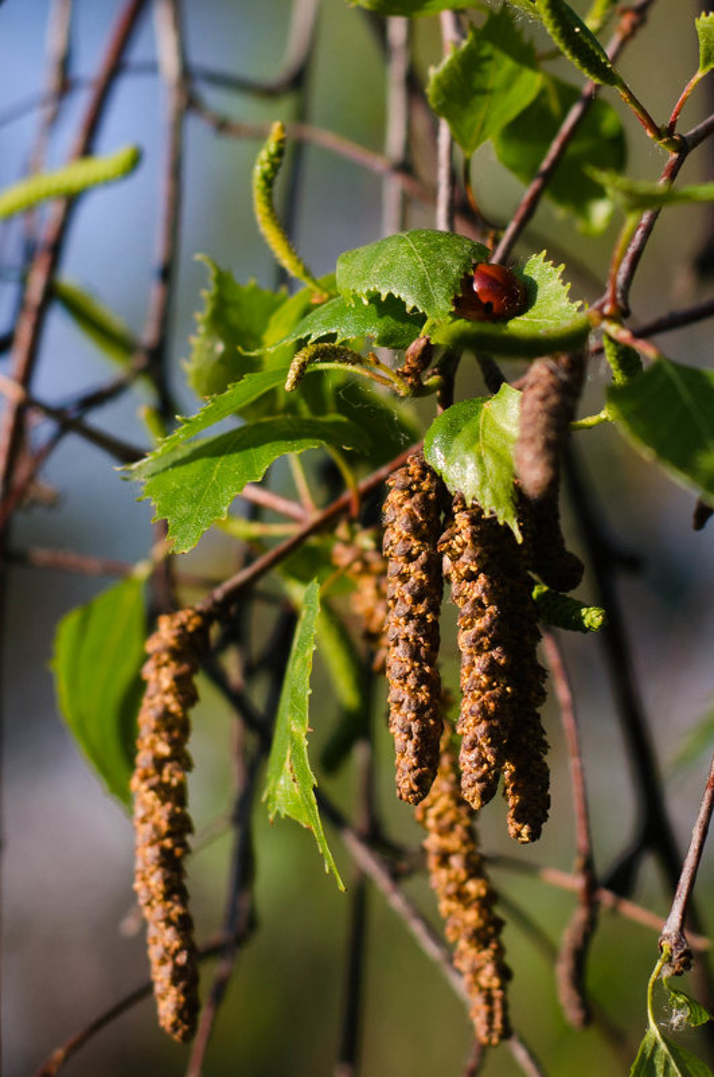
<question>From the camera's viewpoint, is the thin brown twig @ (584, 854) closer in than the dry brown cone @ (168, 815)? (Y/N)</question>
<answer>N</answer>
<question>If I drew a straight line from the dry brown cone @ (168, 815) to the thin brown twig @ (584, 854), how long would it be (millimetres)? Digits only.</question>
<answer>51</answer>
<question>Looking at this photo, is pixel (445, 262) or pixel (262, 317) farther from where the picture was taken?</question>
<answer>pixel (262, 317)</answer>
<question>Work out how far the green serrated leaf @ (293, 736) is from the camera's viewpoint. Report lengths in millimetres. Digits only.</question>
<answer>130</answer>
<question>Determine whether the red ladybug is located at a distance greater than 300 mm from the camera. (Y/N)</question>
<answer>N</answer>
